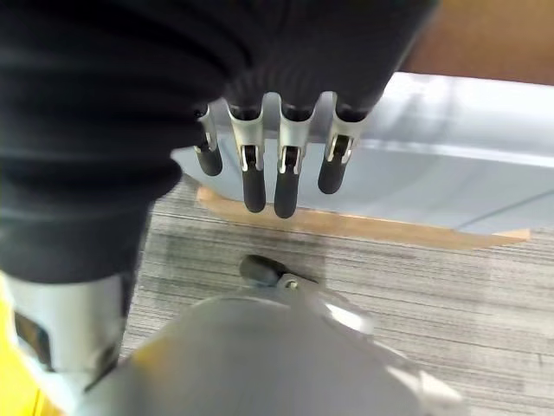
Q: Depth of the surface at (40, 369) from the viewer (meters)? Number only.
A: 0.069
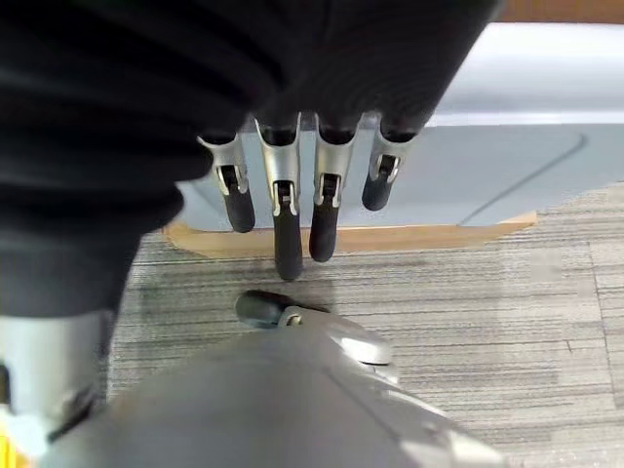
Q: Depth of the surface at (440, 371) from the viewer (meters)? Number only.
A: 0.573
